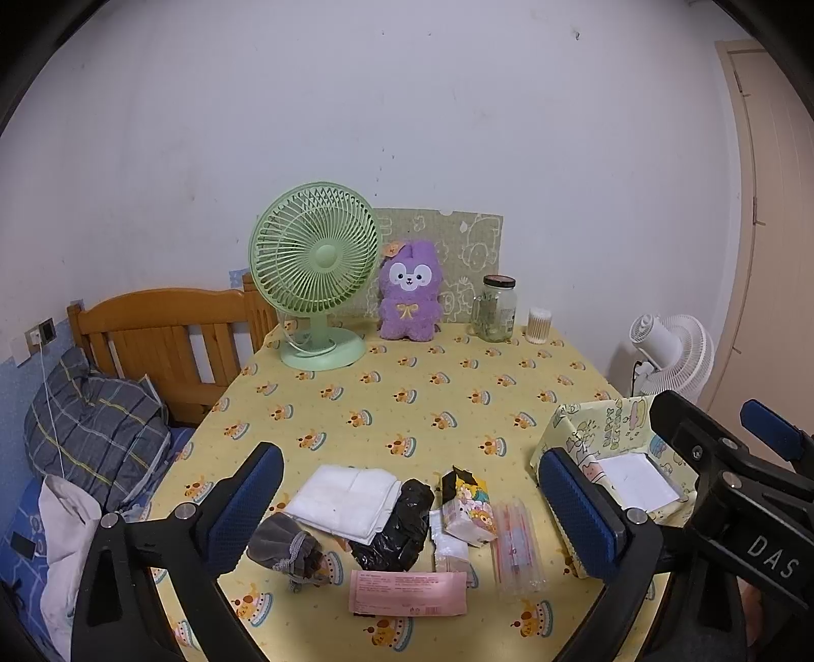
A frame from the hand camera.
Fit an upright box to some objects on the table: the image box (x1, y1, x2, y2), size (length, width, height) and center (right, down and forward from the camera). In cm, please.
1. pink rectangular package: [349, 570, 467, 617]; [9.2, 3.2, 2.2]; [0.1, 20.6, 17.9] cm
2. small colorful box: [441, 466, 497, 547]; [6.5, 4.6, 4.8]; [5.3, 16.5, 25.0] cm

